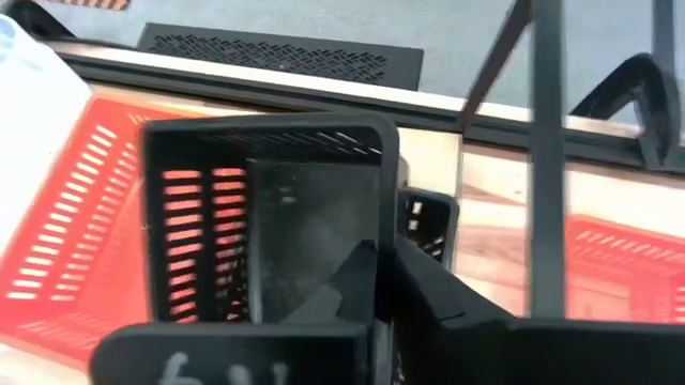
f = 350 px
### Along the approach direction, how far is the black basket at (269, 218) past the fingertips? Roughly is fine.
5 centimeters

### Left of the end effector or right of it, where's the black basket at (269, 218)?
left

